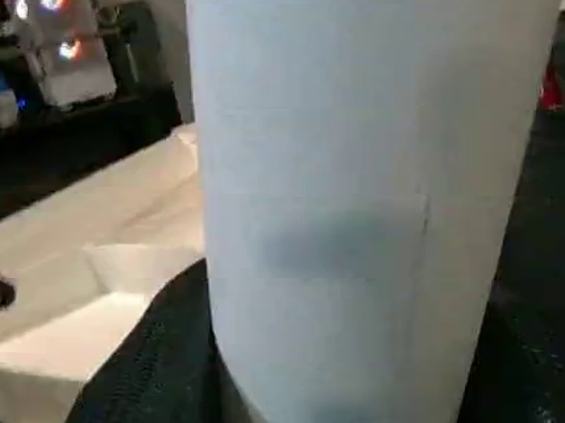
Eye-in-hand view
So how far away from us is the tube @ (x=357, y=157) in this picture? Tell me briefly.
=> Depth: 52 millimeters.
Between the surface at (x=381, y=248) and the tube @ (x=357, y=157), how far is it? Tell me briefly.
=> approx 10 millimeters
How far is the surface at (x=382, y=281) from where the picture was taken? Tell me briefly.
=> Around 57 millimeters.
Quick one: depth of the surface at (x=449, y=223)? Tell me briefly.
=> About 56 millimeters.
